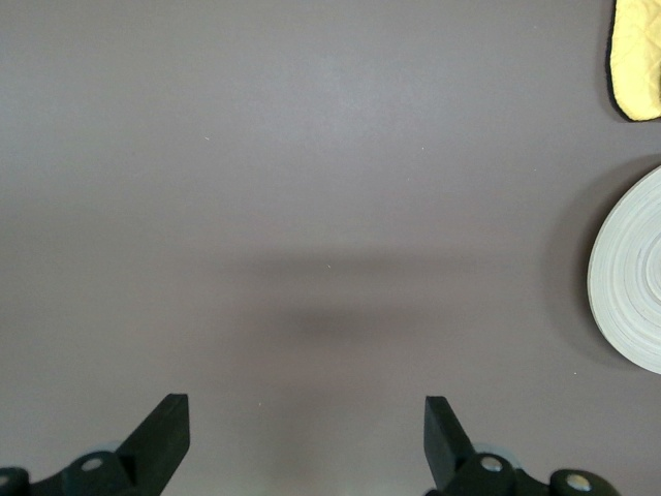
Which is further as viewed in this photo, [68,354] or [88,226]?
[68,354]

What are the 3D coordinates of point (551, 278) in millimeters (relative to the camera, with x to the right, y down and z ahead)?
(296, 35, 542)

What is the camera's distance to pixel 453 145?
50.9 centimetres

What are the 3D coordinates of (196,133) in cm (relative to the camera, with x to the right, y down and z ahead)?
(-17.9, -15.5, 52.0)

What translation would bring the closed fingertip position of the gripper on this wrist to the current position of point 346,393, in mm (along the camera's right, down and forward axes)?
(29, 146, 427)

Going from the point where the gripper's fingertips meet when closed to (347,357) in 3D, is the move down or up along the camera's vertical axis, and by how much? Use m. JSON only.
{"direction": "down", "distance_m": 0.089}

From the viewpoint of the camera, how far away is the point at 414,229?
535 millimetres

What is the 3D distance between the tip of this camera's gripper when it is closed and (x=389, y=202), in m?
0.396

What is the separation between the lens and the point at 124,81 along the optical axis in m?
0.510

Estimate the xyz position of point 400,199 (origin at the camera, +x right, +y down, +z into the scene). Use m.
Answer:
(0.087, -0.069, 0.527)

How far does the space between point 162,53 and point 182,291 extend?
1.030ft

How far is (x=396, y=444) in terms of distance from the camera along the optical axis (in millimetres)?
607

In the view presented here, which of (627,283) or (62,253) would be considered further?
(62,253)

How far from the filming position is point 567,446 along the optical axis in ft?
1.951

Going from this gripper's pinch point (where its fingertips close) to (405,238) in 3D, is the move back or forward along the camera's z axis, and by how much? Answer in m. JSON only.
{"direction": "forward", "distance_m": 0.374}

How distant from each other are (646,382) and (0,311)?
0.946 metres

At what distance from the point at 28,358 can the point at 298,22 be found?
622mm

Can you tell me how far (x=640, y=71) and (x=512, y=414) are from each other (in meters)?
0.477

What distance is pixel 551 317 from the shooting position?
0.554 metres

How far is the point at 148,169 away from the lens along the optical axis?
533 millimetres

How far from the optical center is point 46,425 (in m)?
0.628

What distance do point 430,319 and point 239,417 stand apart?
32.4 centimetres

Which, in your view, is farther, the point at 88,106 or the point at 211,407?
the point at 211,407

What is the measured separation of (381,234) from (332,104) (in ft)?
0.584

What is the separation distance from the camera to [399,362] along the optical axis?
22.72 inches
